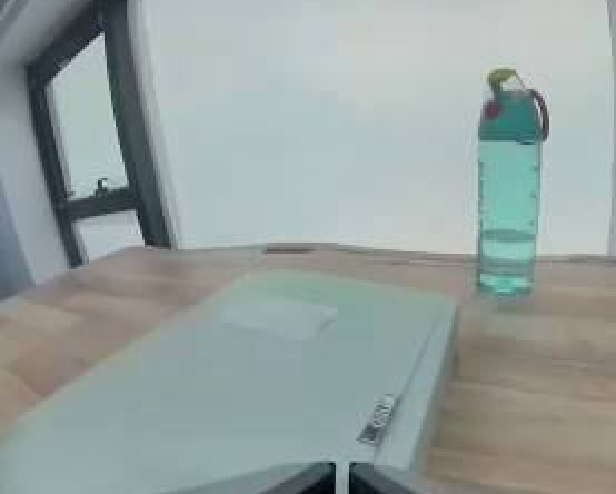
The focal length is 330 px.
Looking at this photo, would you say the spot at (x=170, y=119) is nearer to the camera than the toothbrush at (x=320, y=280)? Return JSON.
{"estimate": null}
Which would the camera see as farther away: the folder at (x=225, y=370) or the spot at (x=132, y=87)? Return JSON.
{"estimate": "spot at (x=132, y=87)"}
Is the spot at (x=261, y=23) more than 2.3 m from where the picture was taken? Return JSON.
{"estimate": false}
